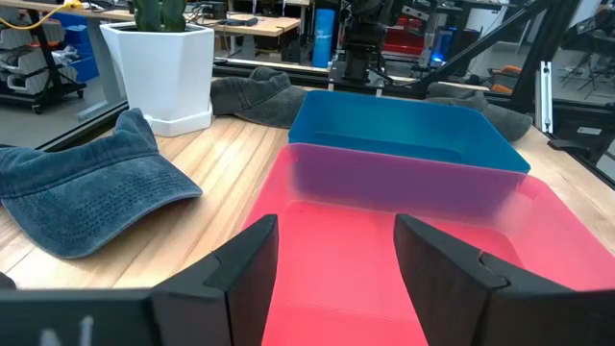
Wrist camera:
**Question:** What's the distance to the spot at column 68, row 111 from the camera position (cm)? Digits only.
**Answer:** 296

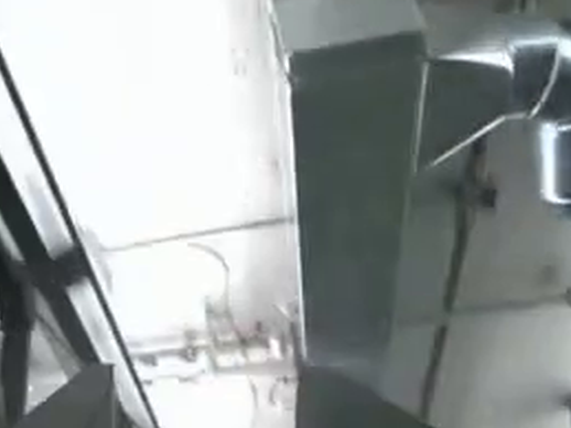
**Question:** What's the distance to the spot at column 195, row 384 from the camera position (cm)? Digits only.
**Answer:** 348

